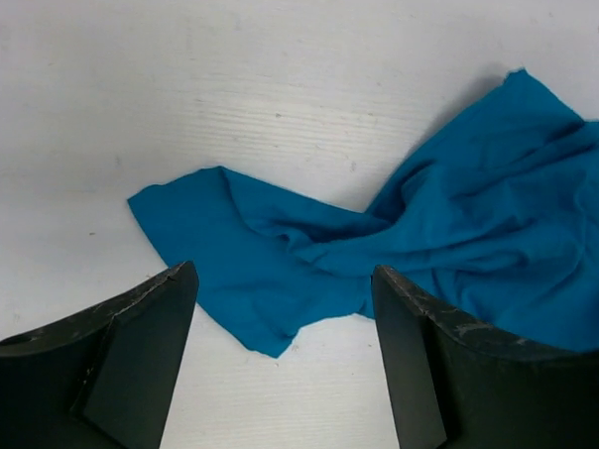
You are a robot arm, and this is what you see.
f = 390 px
In this image, which is closer: the point at [88, 161] or the teal shirt located at [462, 235]?

The point at [88, 161]

What's the straight distance from the point at [88, 161] over to the teal shirt located at [462, 235] in cm?

27.0 cm

I'd like to know which is nearer the camera: the point at [52, 388] or the point at [350, 417].

The point at [52, 388]

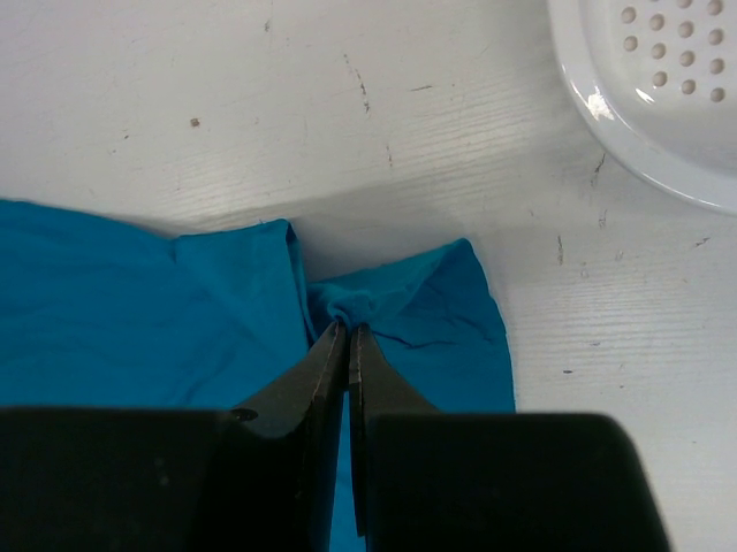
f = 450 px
In this image, which is closer: the basket located at [645, 104] or the point at [267, 358]?

The basket located at [645, 104]

What's the straight distance from the point at [209, 179] over to the basket located at [645, 104] in cm?

24.4 cm

I'd like to know which is nearer the camera: the point at [97, 117] or the point at [92, 454].

The point at [92, 454]

